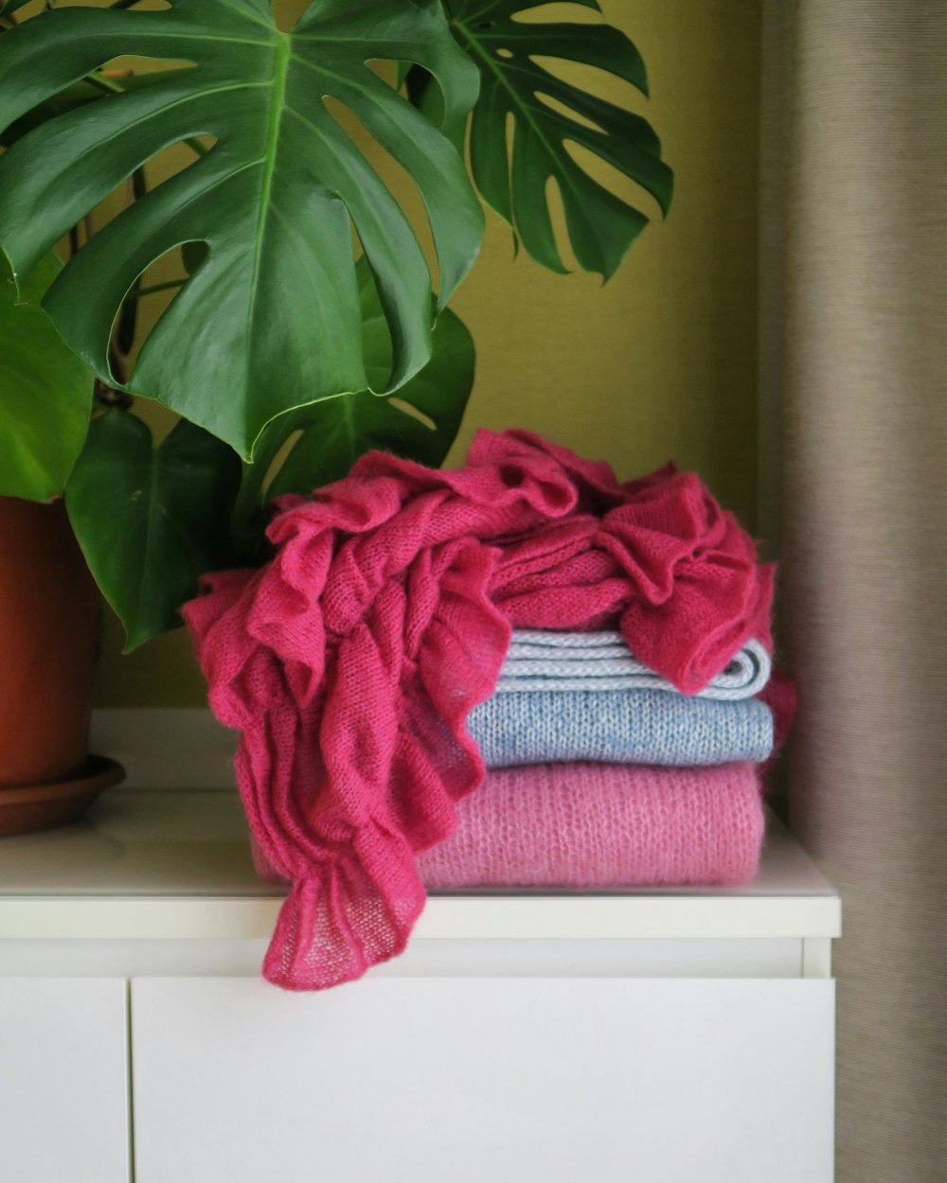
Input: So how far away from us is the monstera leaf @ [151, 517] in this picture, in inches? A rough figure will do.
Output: 48 in.
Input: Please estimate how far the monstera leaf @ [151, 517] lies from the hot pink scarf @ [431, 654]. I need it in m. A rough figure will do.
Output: Best guess: 0.25 m.
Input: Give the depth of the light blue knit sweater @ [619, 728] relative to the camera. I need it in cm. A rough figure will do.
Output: Maybe 111 cm.
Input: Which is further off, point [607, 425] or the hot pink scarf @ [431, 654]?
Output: Point [607, 425] is more distant.
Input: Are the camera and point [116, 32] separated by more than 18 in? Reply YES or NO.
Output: YES
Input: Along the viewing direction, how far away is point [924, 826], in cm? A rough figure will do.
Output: It's about 119 cm away.
